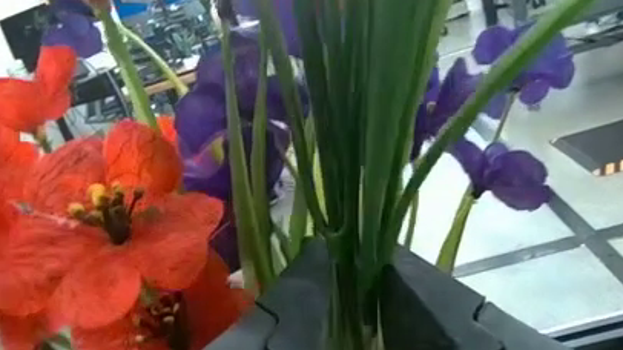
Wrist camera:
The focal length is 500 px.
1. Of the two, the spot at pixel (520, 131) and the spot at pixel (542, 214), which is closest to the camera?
spot at pixel (542, 214)
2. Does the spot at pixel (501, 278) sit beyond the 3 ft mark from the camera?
yes
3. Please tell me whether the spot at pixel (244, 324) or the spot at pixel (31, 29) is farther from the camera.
spot at pixel (31, 29)
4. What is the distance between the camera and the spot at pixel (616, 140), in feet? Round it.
7
